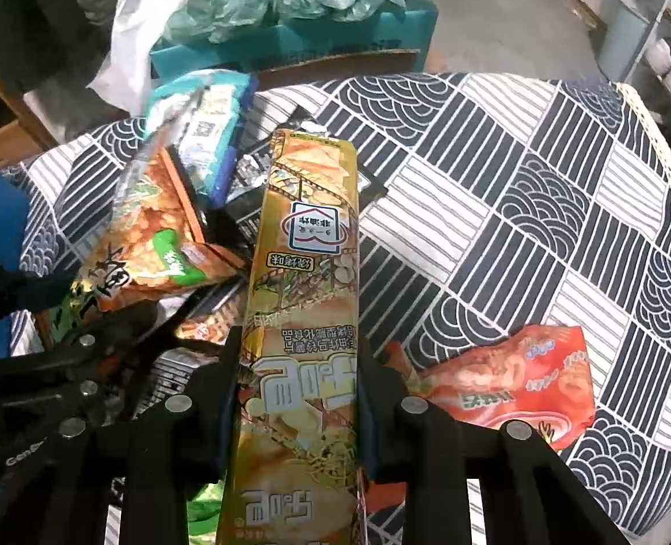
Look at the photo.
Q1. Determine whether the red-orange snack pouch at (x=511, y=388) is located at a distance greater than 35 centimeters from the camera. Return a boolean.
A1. False

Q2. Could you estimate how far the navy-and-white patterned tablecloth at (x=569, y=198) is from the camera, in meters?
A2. Roughly 0.24 meters.

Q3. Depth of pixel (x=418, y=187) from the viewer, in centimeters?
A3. That's 24 centimeters.

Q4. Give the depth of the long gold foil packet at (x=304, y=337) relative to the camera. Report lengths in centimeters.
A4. It's roughly 10 centimeters from the lens.

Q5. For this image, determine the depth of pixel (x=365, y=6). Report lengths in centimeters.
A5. 28 centimeters, roughly.

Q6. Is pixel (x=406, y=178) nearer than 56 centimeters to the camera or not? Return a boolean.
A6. True

